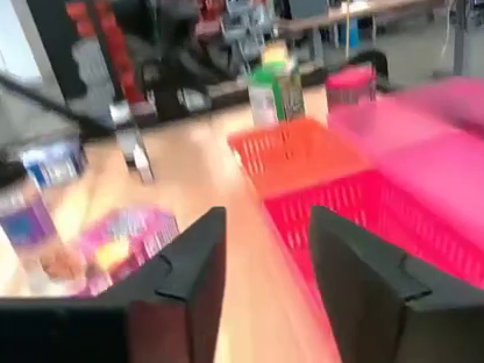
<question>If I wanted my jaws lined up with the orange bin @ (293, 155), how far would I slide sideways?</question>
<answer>right: 2.8 in</answer>
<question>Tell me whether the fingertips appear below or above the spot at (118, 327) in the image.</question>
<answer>above</answer>
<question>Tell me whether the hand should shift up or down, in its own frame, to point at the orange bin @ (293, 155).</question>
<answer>down</answer>
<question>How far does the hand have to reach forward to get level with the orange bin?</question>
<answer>14.0 in</answer>
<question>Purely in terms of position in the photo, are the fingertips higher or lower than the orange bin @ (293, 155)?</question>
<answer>lower</answer>
